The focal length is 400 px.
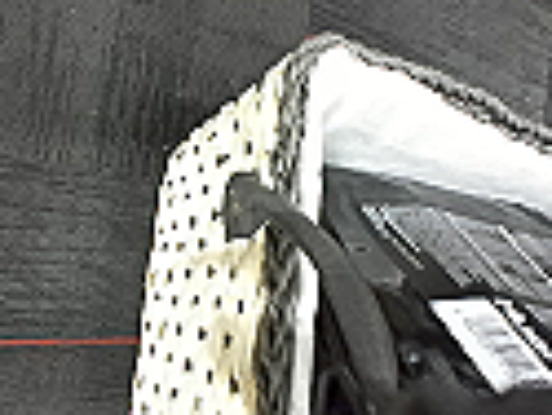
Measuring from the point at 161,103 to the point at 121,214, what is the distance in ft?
0.464

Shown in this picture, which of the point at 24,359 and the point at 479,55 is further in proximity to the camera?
the point at 479,55

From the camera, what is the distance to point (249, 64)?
53.9 cm

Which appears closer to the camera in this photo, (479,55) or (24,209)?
(24,209)

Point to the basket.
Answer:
[245, 275]

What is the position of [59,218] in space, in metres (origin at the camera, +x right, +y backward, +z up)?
(-0.235, -0.433, -0.012)

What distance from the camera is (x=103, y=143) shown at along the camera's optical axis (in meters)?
0.454

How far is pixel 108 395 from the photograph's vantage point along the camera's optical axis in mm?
455

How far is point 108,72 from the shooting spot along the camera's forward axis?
17.96 inches

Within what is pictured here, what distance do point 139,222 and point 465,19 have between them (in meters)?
0.694

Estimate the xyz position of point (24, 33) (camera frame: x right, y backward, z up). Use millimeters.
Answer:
(-261, -418, 181)

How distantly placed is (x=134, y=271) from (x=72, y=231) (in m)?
0.081

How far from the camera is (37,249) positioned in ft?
1.387

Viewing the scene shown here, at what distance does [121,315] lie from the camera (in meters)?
0.462

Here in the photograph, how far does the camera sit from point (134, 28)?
47.0 centimetres

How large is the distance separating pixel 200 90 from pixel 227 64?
0.054m

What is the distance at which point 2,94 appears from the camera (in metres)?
0.408
